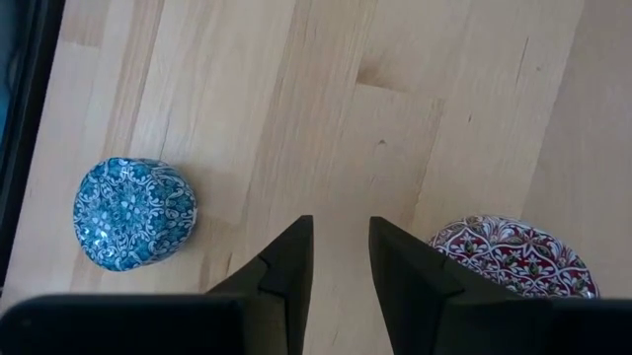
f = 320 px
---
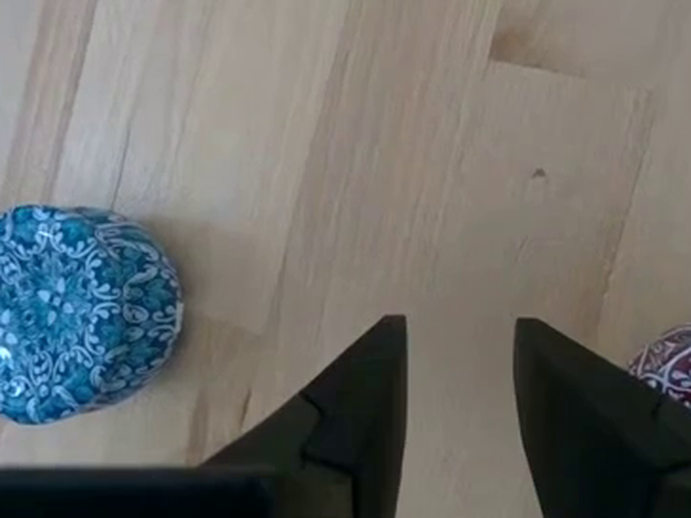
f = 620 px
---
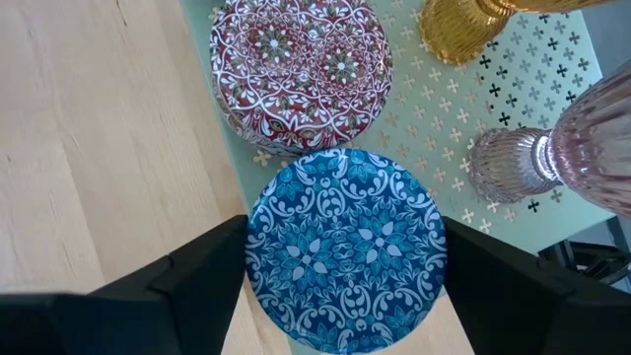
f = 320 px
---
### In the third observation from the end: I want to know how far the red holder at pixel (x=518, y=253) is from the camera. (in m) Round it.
About 0.11m from the camera.

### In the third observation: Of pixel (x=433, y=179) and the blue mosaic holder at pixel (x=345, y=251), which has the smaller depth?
The blue mosaic holder at pixel (x=345, y=251), it seems.

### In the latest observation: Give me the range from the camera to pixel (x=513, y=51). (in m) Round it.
Roughly 0.16m.

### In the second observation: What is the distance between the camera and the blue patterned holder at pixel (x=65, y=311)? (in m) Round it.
Around 0.17m.

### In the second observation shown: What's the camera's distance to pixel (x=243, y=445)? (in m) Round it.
0.07m.

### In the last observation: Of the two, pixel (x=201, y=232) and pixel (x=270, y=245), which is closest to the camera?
Closer: pixel (x=270, y=245)

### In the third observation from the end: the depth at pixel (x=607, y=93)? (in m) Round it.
Roughly 0.14m from the viewpoint.

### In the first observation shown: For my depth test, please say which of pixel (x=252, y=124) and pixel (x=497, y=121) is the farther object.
Pixel (x=252, y=124) is farther.

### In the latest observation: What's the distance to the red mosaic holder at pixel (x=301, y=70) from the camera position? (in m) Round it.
Around 0.10m.

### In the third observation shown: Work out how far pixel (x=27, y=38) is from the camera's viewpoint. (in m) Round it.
Estimated at 0.23m.

